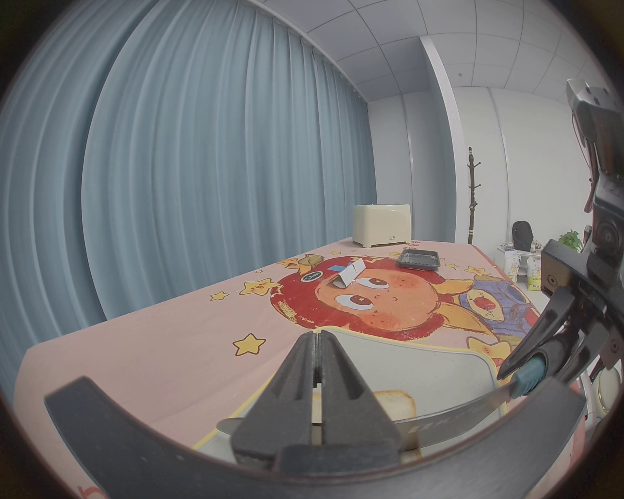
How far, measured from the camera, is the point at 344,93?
65.67 inches

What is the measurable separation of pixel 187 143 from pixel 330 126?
139.1cm

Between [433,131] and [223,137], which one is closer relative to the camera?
[223,137]

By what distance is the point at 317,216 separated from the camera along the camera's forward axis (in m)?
1.419

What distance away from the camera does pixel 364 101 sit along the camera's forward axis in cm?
214.4

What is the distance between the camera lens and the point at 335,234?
1666mm

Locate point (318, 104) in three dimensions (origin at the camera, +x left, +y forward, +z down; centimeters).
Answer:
(-7.6, 130.7, -136.4)

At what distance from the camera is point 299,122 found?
1146mm

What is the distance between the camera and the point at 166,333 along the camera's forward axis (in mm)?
172

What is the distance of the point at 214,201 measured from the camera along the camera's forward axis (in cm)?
75.8

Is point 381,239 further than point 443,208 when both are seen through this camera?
No

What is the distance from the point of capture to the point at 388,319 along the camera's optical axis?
200 mm

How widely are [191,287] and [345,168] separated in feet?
5.818

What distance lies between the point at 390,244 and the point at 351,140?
1797mm

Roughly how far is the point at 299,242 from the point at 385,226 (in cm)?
77.1

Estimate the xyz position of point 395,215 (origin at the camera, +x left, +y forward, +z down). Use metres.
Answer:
(-0.323, 0.602, -0.122)

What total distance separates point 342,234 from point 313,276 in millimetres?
1458

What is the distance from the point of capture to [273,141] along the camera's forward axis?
3.195 feet

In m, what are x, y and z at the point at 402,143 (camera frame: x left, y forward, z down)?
(-1.377, 2.108, -1.568)

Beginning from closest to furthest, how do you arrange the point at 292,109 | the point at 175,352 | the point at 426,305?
the point at 175,352, the point at 426,305, the point at 292,109

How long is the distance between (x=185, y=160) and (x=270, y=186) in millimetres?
510

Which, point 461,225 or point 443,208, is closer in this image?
point 461,225

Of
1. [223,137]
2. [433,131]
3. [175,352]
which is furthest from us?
[433,131]
